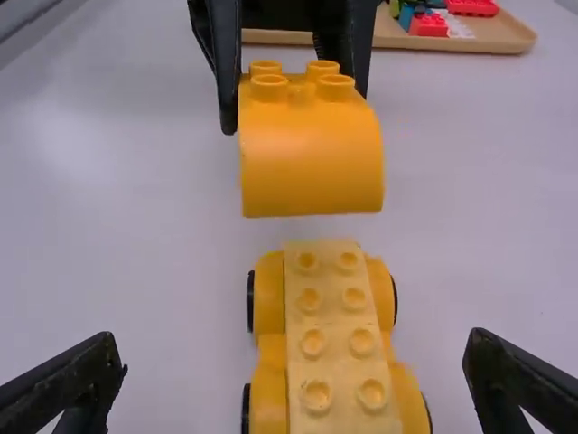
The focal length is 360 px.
Which is closer to where the photo was taken from, the yellow block assembly @ column 310, row 136 or the tray @ column 507, row 31?
=> the yellow block assembly
6.6cm wide hole, the yellow block assembly @ column 310, row 136 pass or not
Yes or no?
=> yes
Between the tray @ column 507, row 31 and the yellow block assembly @ column 310, row 136, what's the distance? No need to be exact.
=> about 49cm
